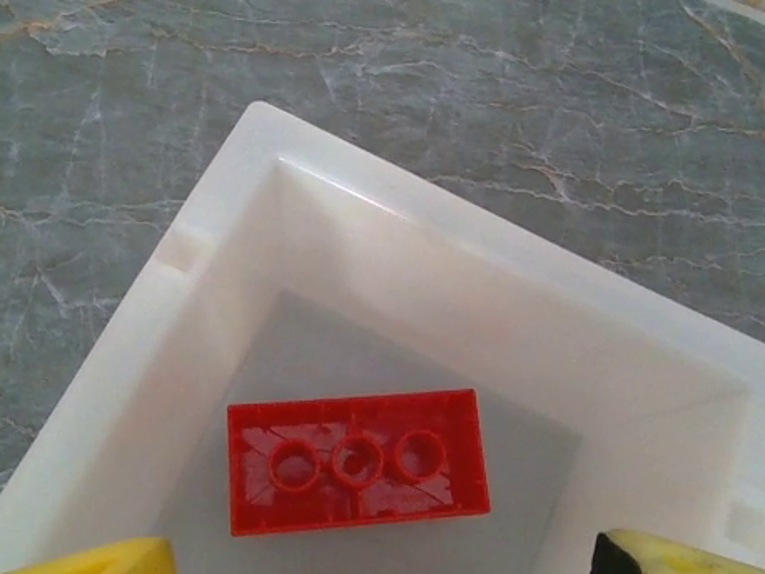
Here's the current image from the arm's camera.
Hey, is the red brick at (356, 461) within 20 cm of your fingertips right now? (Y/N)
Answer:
Y
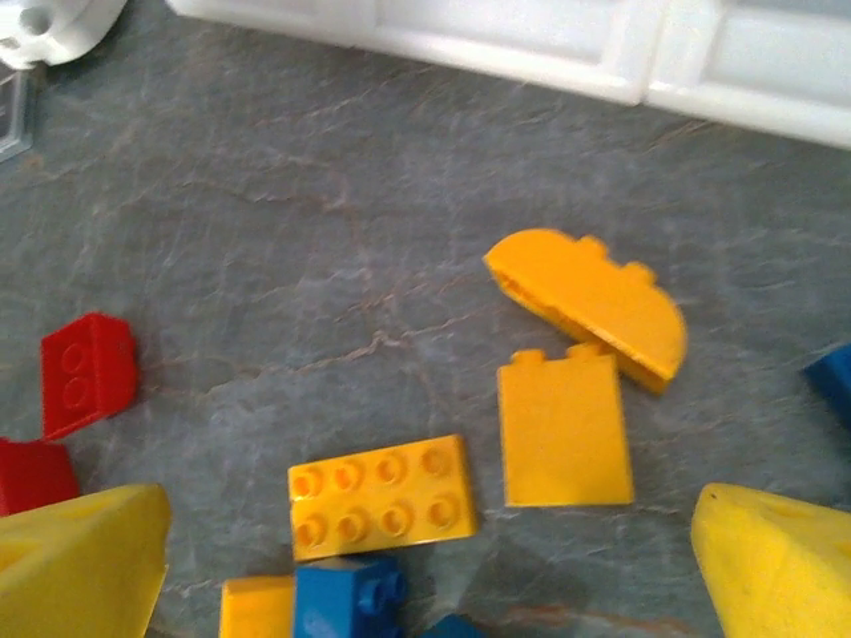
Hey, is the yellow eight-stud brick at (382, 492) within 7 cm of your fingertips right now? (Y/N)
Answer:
N
